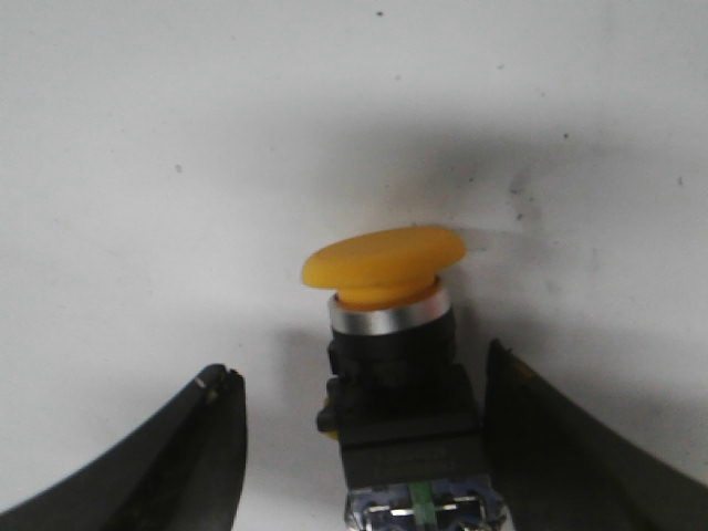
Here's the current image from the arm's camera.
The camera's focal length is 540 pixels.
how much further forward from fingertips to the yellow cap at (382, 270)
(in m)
0.012 meters
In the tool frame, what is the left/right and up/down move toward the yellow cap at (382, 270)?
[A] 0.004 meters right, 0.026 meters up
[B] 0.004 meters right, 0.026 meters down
A
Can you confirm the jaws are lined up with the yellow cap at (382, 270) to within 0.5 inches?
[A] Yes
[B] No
B
